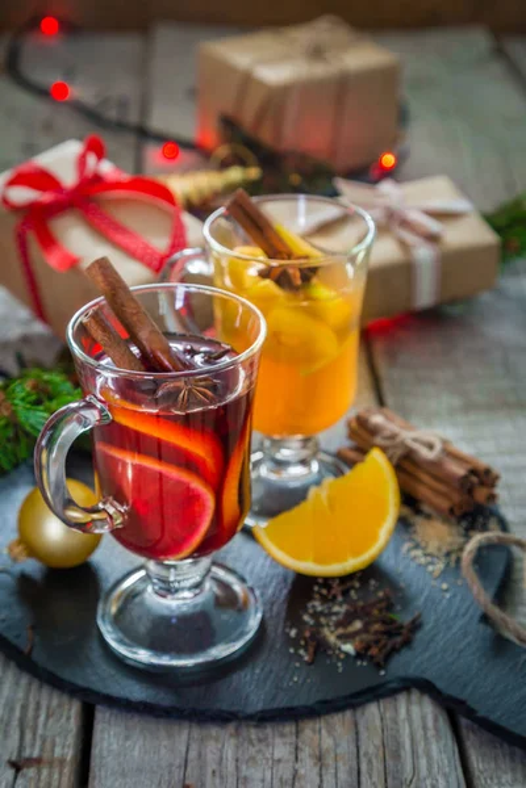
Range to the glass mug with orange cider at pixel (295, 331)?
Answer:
Roughly 0.673 m.
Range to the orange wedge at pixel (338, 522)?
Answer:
Roughly 0.664 m.
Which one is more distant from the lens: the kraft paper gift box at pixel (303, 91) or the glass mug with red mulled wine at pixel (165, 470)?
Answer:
The kraft paper gift box.
